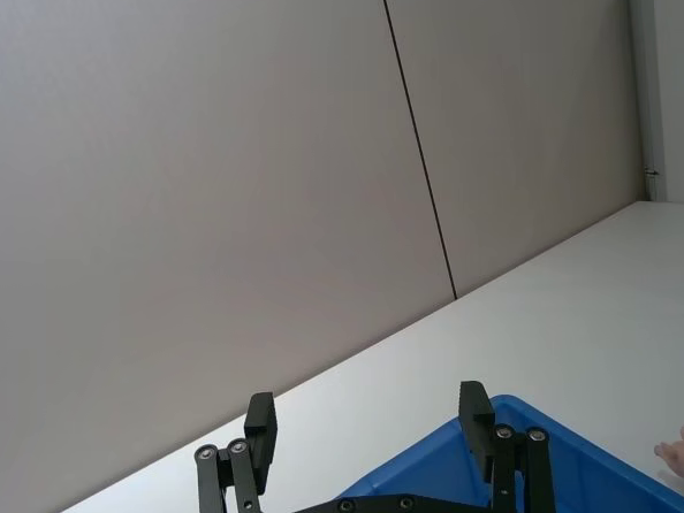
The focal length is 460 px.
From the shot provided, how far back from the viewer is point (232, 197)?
0.49 m

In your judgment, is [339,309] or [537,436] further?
[339,309]

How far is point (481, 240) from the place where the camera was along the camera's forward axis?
25.85 inches

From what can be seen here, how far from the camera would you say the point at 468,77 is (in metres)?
0.59

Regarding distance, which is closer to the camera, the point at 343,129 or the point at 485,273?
the point at 343,129

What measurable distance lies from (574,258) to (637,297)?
0.13m

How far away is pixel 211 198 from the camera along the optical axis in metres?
0.48

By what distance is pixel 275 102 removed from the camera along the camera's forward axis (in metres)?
0.50

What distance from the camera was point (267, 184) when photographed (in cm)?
50.7

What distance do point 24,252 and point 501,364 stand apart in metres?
0.48

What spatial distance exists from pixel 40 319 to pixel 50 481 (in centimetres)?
16.7

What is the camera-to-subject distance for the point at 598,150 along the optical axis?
2.349 ft

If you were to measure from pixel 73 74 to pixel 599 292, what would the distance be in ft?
2.05

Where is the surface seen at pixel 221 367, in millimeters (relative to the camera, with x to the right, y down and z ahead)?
(-135, 125, 513)

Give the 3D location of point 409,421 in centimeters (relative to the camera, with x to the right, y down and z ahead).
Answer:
(6.6, 16.0, 44.2)

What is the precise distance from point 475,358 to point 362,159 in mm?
267

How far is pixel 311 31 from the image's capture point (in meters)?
0.50

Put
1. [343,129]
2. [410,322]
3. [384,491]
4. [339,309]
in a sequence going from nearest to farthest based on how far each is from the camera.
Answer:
[384,491], [343,129], [339,309], [410,322]

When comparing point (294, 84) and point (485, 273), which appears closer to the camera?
point (294, 84)

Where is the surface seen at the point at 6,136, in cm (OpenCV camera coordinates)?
(-29.9, -10.7, 39.9)

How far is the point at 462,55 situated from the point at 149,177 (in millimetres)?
417

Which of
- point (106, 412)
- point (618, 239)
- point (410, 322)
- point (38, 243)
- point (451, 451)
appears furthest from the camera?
point (618, 239)

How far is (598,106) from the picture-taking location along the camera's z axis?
2.289ft
